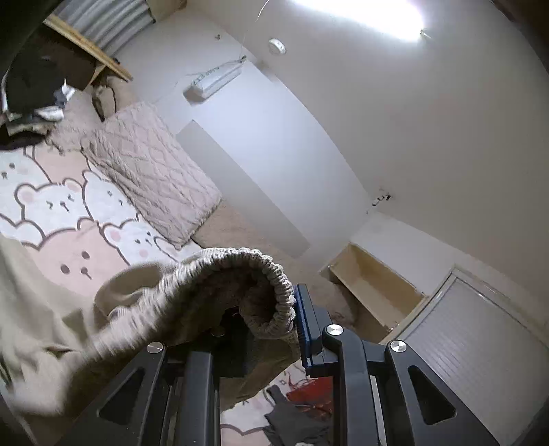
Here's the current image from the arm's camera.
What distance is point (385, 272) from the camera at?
Approx. 4.1 feet.
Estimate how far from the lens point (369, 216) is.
Approx. 5.3 feet.
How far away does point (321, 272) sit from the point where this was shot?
Approx. 5.3 feet.
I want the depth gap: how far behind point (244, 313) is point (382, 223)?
Approx. 4.6 feet.
